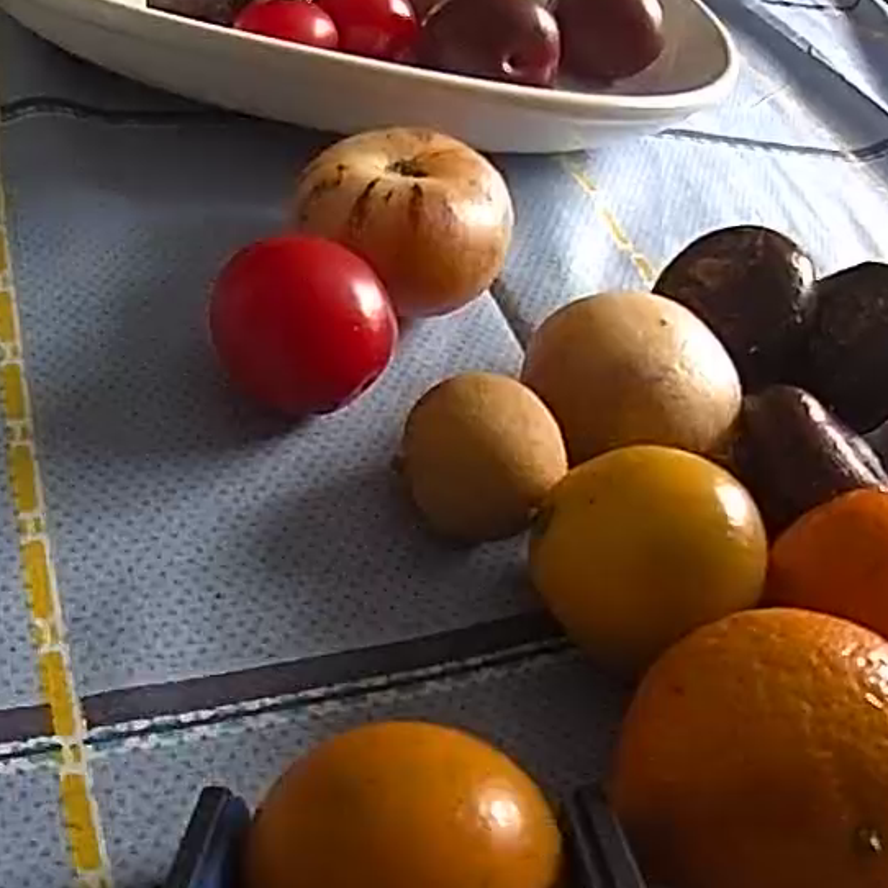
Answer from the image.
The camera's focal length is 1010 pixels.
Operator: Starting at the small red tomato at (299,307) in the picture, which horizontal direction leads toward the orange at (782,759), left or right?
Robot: Right
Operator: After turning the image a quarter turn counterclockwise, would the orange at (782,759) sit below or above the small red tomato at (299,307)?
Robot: Above
